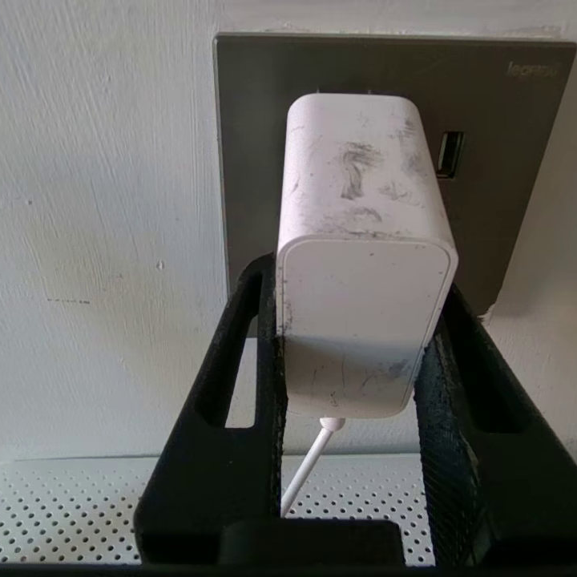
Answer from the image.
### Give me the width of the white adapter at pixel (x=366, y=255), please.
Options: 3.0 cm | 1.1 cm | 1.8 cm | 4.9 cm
3.0 cm

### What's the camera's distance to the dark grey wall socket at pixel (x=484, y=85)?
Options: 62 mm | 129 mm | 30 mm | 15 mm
129 mm

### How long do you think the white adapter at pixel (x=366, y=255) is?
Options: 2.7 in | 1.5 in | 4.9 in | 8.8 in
2.7 in

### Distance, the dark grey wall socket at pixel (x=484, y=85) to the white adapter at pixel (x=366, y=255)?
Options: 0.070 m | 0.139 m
0.070 m

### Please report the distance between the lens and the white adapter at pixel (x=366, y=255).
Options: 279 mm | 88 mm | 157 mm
88 mm

